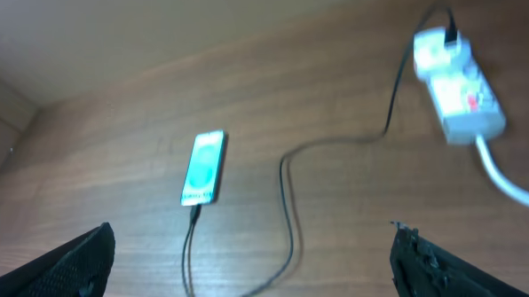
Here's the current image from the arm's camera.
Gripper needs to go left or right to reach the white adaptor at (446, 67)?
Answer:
right
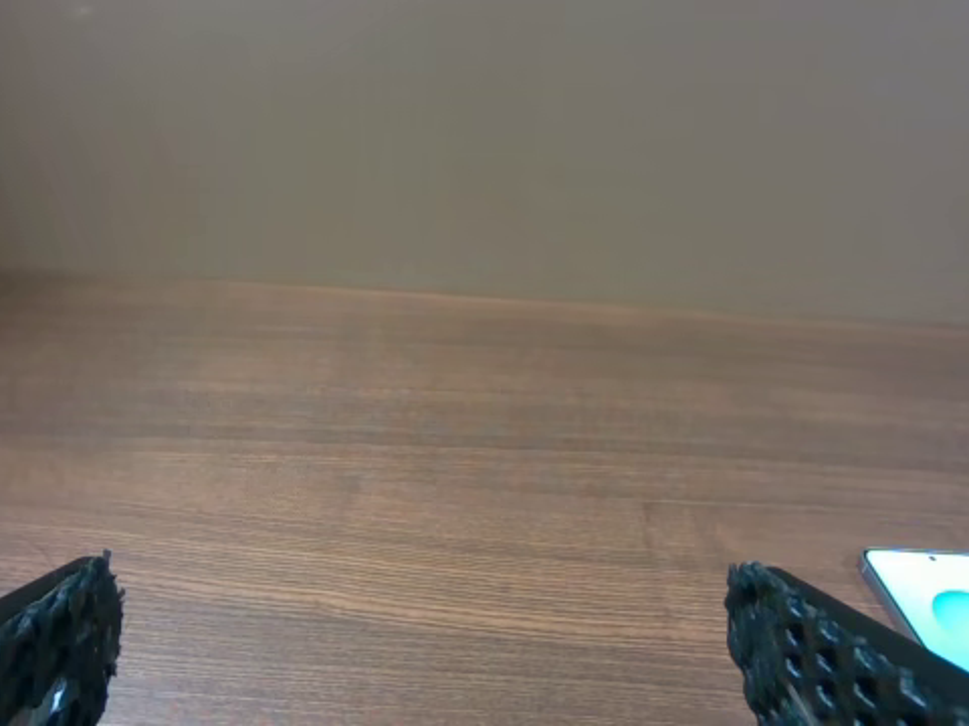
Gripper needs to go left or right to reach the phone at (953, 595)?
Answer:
right
